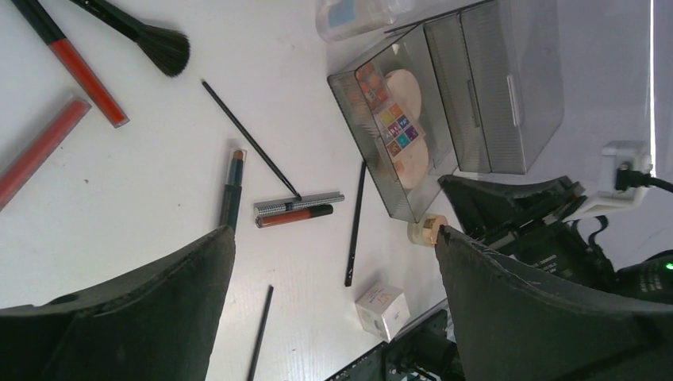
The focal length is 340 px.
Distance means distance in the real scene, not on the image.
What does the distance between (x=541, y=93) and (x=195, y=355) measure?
1.836 feet

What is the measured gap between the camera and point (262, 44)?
0.355 meters

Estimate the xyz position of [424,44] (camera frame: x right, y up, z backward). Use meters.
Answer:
(0.119, 0.202, -0.467)

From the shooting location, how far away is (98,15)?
0.249m

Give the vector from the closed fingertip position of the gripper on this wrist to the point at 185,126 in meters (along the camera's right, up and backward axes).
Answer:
(-0.137, 0.077, -0.158)

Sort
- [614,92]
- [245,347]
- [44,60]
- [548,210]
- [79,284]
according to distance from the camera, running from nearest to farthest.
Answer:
[44,60] → [79,284] → [548,210] → [245,347] → [614,92]

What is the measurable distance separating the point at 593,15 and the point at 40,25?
798mm

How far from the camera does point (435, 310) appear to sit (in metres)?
0.659

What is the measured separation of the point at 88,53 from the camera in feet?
0.832

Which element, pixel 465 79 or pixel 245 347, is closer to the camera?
pixel 245 347

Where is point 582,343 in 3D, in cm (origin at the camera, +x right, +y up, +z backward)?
(4.3, -2.7, -6.0)

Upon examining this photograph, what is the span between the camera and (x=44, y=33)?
0.229 m

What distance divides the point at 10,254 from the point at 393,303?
0.406 m

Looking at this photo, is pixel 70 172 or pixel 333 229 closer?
pixel 70 172

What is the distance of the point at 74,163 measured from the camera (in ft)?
0.831

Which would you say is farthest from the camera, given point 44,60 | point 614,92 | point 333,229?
point 614,92

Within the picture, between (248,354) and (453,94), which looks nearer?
(248,354)

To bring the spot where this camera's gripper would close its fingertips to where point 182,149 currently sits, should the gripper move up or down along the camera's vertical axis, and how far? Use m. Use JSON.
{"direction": "up", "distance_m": 0.056}

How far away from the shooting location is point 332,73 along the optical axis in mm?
427

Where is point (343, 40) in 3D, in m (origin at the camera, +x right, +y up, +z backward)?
(0.006, 0.183, -0.411)

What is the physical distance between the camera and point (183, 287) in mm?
100

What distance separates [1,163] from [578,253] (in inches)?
17.44

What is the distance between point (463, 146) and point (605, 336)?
0.504m

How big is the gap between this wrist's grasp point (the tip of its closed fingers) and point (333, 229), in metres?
0.304

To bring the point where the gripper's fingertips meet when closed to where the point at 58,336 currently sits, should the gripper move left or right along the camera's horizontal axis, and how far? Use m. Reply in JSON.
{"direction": "left", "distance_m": 0.044}

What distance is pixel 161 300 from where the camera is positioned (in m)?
0.087

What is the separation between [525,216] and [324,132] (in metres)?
0.242
